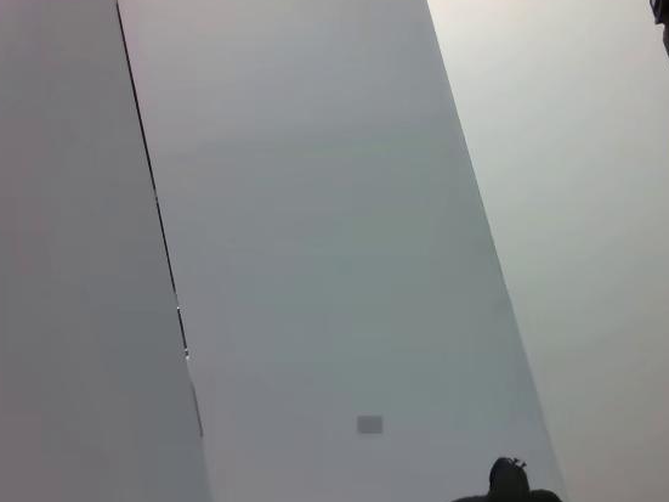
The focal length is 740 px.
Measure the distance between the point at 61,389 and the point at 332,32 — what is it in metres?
0.538

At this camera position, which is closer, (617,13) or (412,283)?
(412,283)

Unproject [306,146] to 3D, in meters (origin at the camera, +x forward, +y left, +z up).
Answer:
(0.899, 0.034, 0.127)

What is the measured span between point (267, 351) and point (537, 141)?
1.186 m

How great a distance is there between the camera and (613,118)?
1717 millimetres

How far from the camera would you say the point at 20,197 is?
0.654m

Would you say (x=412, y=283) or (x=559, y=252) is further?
(x=559, y=252)

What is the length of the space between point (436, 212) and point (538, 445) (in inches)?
11.62

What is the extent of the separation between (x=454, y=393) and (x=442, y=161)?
0.920ft

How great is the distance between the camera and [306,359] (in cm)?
84.8

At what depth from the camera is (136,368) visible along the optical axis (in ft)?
2.460

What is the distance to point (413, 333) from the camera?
862mm

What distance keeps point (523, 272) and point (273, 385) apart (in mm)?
1098

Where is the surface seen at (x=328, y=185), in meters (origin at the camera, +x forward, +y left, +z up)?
(0.891, 0.007, 0.079)

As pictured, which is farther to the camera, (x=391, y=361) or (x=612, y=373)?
(x=612, y=373)

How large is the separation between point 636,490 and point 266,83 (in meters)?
1.239

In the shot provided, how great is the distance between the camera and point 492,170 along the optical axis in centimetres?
186.9

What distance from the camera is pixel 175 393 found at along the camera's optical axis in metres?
0.800

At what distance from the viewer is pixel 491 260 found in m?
0.887

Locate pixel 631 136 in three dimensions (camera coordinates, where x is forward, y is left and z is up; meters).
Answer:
(1.689, -0.676, 0.260)

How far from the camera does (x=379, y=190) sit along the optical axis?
0.894m
